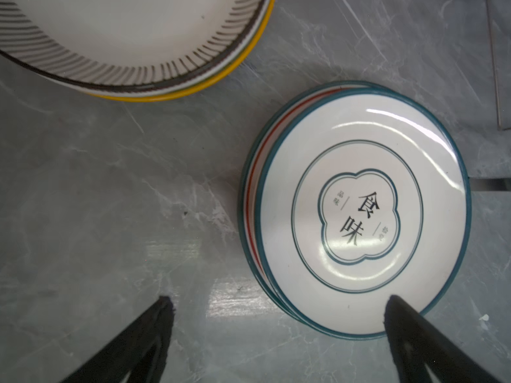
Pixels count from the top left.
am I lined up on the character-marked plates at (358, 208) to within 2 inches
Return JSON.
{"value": false}
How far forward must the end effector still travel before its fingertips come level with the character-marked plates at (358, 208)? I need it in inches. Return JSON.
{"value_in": 3.7}
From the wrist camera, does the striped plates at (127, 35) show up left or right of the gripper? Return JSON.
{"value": "left"}
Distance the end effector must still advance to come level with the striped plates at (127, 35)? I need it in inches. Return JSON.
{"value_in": 4.9}
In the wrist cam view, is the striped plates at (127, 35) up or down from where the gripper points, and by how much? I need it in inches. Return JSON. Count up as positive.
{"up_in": 4.2}
